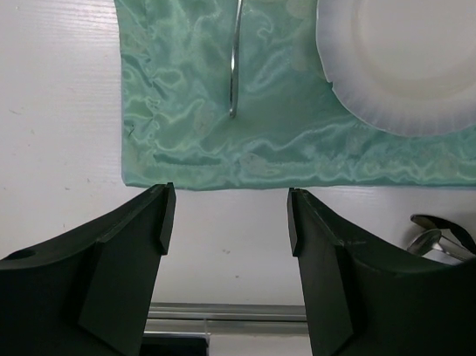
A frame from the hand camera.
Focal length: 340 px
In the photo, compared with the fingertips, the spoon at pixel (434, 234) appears lower.
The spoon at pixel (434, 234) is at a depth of 39.3cm.
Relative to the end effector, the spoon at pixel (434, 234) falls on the right.
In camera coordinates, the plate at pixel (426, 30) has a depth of 30.1cm.
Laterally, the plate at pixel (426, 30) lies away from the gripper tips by 16.7cm to the right.
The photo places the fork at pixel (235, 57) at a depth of 31.0cm.
